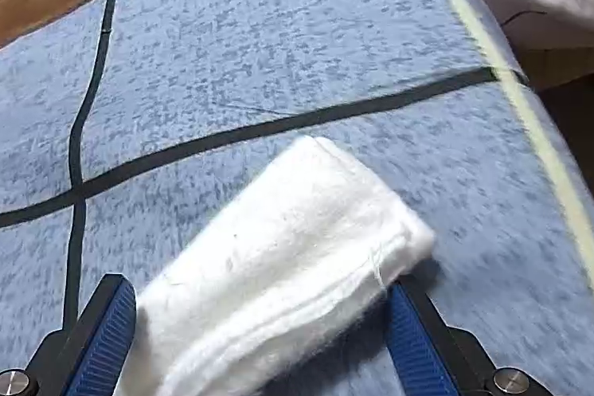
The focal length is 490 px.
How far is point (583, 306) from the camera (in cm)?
9.9
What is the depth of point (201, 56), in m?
0.201
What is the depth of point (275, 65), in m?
0.182
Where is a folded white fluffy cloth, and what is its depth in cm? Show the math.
Location: (278, 284)
Edge pixels: (184, 249), (291, 368)
Size in the image = √((291 - 184)² + (368 - 249)²) = 160 px
Actual size ≈ 4.1 cm
Depth = focal length × actual size / size in the image = 490 × 4.1 / 160 = 12.6 cm
